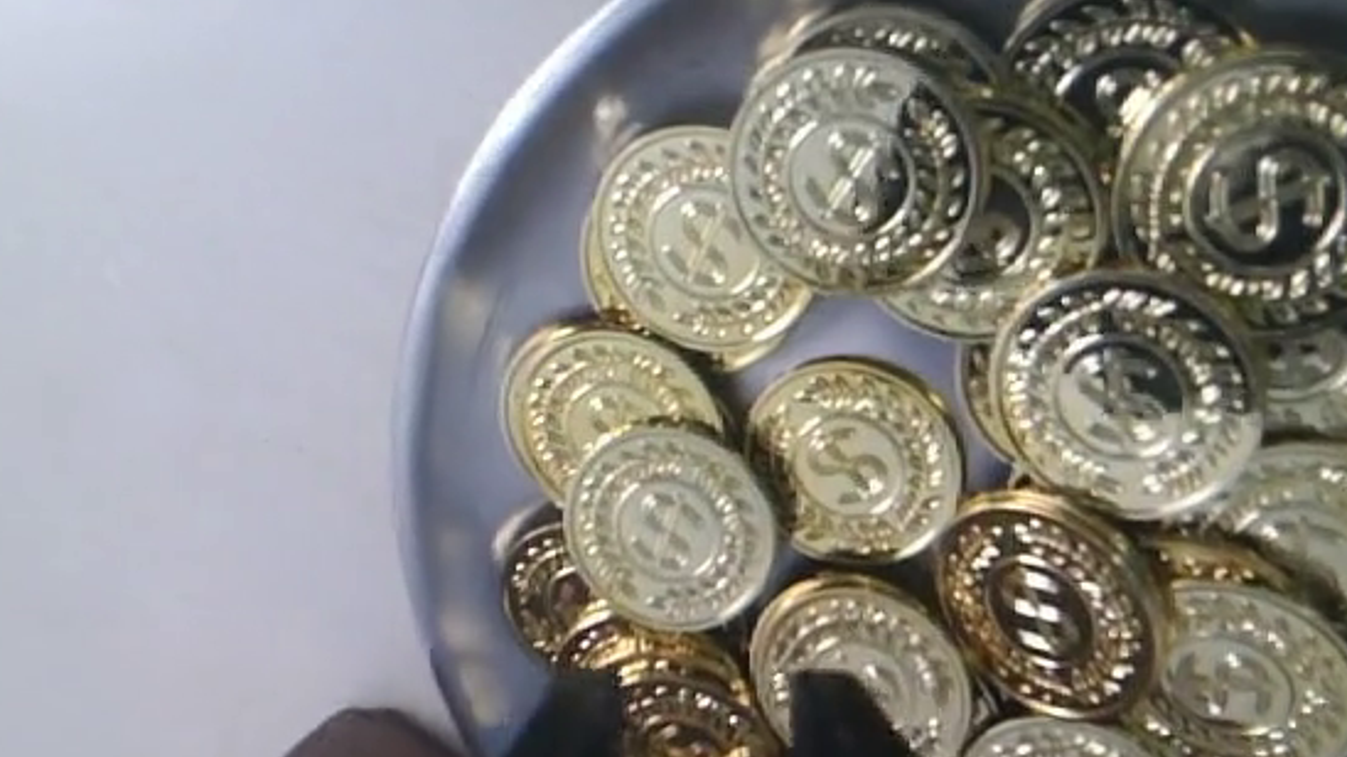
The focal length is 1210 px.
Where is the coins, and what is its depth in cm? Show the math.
Location: (1127, 389)
Opposite edges: (1039, 298), (1211, 494)
Span in the image = sqrt((1211 - 1039)^2 + (494 - 298)^2) = 261 px
Actual span ≈ 3.3 cm
Depth = focal length * actual span / span in the image = 1210 * 3.3 / 261 = 15.3 cm
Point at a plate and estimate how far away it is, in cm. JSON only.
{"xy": [433, 468], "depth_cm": 19.7}
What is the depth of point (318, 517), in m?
0.22
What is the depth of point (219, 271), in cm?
20.6
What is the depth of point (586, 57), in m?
0.16
